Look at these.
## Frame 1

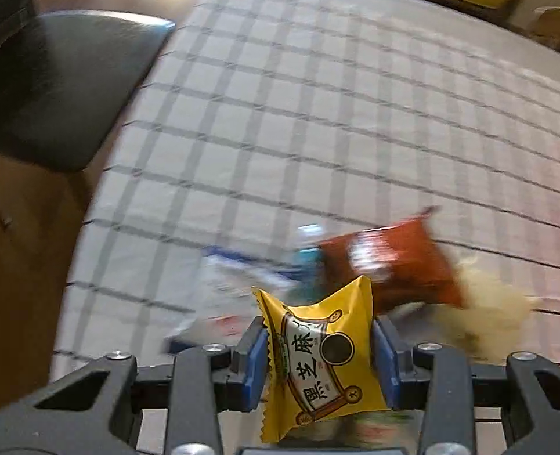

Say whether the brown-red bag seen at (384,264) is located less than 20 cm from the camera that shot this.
No
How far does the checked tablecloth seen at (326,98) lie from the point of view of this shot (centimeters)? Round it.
39 cm
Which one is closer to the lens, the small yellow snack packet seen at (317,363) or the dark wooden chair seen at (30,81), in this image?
The small yellow snack packet
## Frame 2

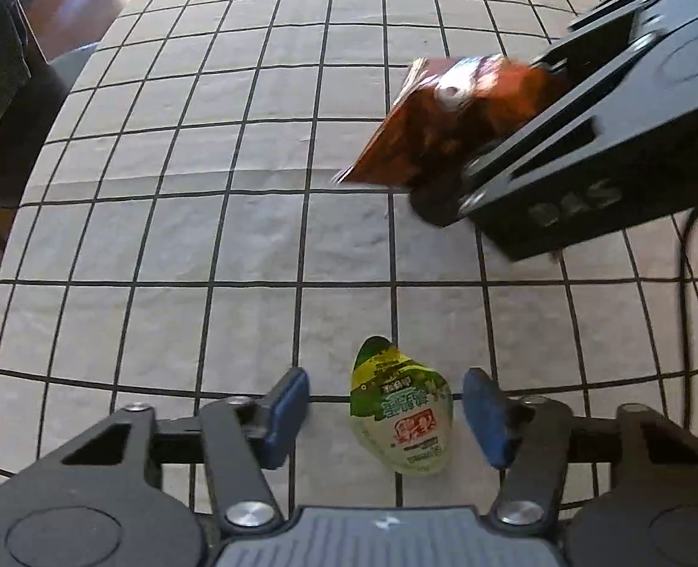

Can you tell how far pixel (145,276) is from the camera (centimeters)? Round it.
20 cm
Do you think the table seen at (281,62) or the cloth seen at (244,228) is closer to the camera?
The cloth
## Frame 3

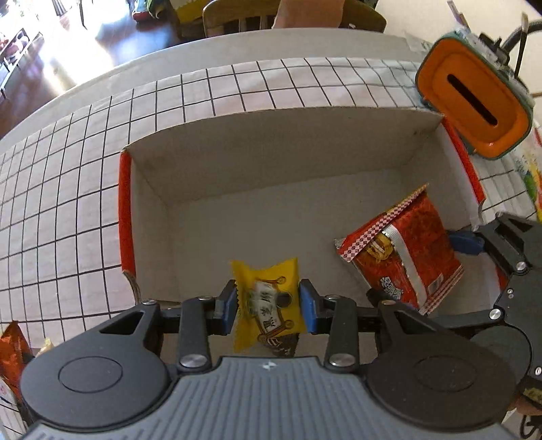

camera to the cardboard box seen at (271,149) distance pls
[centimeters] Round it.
20 cm
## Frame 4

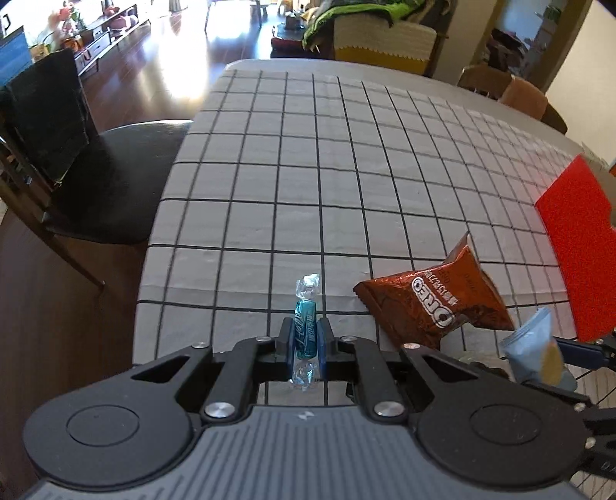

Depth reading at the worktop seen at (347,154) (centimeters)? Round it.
28 cm
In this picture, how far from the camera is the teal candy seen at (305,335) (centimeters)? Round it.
13 cm
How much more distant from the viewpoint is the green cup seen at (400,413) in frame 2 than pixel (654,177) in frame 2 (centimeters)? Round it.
6 cm
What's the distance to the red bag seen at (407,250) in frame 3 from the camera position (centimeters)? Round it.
18 cm
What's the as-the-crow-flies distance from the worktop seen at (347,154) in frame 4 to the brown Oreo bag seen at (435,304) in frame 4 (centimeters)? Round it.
19 cm
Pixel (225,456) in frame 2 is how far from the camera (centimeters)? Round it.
8 cm
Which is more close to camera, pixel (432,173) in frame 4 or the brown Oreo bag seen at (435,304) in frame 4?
The brown Oreo bag seen at (435,304) in frame 4
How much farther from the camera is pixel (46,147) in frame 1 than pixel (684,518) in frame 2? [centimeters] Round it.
62 cm
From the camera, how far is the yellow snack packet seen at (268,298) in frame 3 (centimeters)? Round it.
14 cm
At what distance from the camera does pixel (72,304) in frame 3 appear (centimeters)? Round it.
21 cm
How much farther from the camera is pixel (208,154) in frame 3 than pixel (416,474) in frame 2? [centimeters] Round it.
5 cm
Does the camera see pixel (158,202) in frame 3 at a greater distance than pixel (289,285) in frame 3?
Yes
